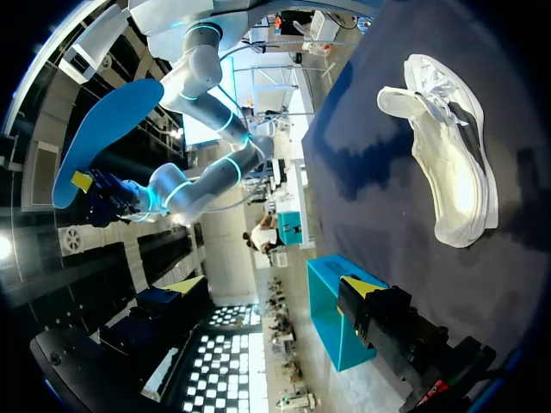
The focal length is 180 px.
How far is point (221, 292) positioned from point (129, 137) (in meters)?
7.689

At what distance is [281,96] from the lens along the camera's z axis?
3319mm

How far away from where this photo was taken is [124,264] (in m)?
3.772

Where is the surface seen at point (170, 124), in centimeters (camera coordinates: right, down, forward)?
(-399.4, -336.2, 567.6)

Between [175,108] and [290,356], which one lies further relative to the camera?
[290,356]

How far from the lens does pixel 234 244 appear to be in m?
7.825

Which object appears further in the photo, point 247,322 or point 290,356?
point 247,322

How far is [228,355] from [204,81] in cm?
867.9

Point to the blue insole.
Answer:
[103,134]

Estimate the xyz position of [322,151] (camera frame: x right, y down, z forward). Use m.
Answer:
(0.214, -0.264, 0.754)

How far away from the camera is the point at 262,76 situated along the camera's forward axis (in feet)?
8.887

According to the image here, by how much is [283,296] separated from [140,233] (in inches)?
251.66

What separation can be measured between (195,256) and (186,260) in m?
0.568

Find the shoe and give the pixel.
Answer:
(453,169)

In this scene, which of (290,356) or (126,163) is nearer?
(126,163)

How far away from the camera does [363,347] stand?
379 mm

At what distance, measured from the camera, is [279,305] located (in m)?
7.587

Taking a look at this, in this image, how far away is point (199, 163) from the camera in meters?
6.784

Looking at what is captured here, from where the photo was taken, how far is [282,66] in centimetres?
224.0
